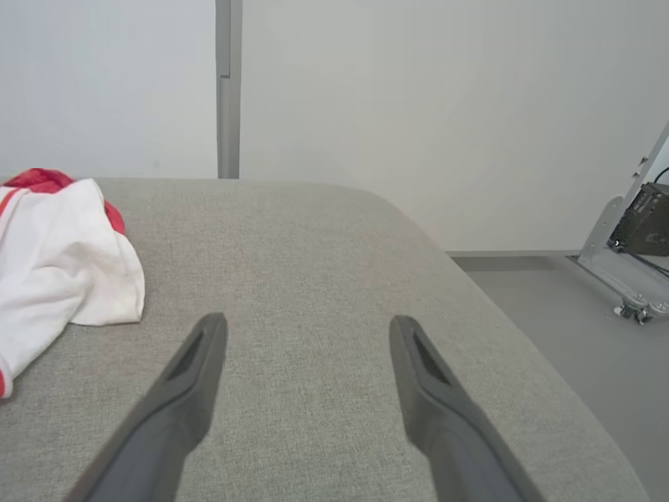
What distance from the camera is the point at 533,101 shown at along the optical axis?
2.777 ft

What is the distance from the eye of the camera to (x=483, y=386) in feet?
0.966

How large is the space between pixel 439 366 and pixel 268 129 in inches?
28.32

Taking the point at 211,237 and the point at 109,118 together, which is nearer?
the point at 211,237

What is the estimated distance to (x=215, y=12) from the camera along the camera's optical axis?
1.881 feet

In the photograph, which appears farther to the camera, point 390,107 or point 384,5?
point 390,107

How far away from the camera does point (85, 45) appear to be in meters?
0.539

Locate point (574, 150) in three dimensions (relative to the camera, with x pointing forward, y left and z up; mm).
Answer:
(936, -523, 219)

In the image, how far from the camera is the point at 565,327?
111.0cm

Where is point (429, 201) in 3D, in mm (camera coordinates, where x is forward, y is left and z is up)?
(926, -207, 107)

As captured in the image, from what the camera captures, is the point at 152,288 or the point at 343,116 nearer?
the point at 152,288

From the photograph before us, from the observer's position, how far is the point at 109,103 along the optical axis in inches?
23.09

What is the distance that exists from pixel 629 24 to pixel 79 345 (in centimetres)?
102.9

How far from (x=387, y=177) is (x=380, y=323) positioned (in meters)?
0.588

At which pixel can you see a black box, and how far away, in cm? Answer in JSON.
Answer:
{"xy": [661, 218], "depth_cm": 125.0}

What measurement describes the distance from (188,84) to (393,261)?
1.418ft

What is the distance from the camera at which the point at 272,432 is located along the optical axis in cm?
23.0

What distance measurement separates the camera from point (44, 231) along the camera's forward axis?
25.5cm
